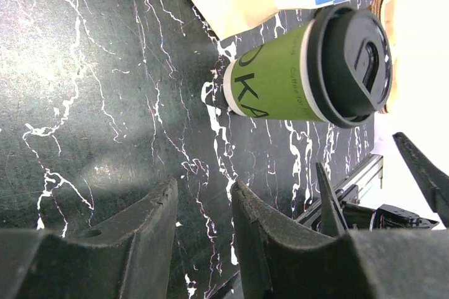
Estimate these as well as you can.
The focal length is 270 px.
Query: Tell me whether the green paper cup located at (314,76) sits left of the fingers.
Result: No.
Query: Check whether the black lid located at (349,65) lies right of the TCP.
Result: Yes.
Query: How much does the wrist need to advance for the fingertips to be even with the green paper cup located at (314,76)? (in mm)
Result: 72
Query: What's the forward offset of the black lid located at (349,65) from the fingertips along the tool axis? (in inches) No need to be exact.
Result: 3
